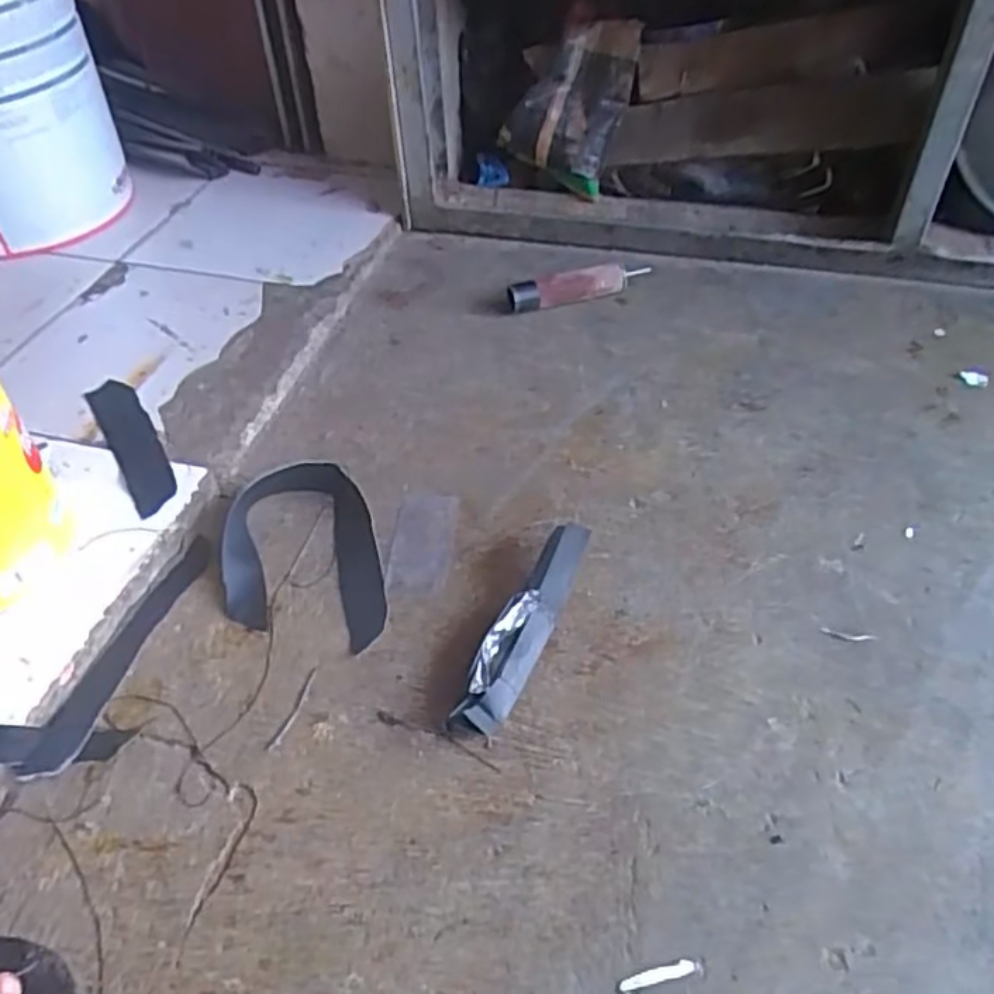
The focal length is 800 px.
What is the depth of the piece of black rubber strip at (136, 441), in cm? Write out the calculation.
Edges: (105, 381), (163, 506)
True size: about 12.8 cm
Size in the image = sqrt((163 - 105)^2 + (506 - 381)^2) = 138 px
Depth = focal length * true size / size in the image = 800 * 12.8 / 138 = 74.2 cm
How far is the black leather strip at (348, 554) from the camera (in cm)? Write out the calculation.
Edges: (350, 477), (350, 652)
True size: about 14.1 cm
Size in the image = 652 - 477 = 175 px
Depth = focal length * true size / size in the image = 800 * 14.1 / 175 = 64.5 cm
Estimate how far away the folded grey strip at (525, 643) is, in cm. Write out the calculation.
Edges: (573, 524), (466, 737)
True size: about 17.5 cm
Size in the image = sqrt((573 - 466)^2 + (737 - 524)^2) = 238 px
Depth = focal length * true size / size in the image = 800 * 17.5 / 238 = 58.8 cm
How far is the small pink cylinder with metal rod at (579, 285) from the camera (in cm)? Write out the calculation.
Edges: (507, 301), (652, 270)
True size: about 16.8 cm
Size in the image = sqrt((652 - 507)^2 + (301 - 270)^2) = 148 px
Depth = focal length * true size / size in the image = 800 * 16.8 / 148 = 90.8 cm
